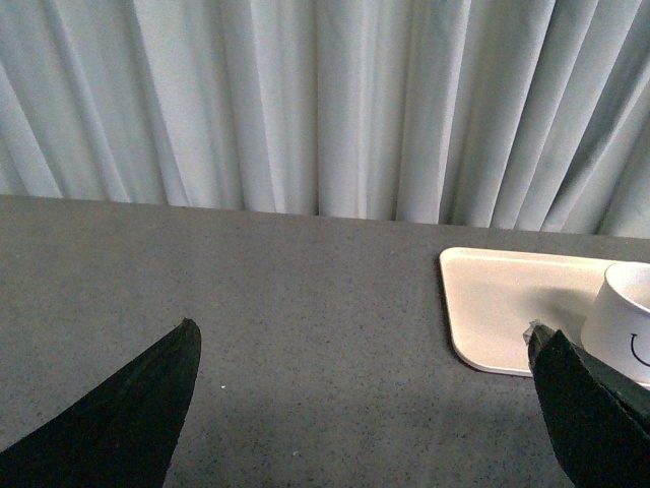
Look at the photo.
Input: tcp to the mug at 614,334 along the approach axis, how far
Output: 212 mm more.
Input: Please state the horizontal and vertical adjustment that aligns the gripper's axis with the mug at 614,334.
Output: You'd move 268 mm right and 191 mm down.
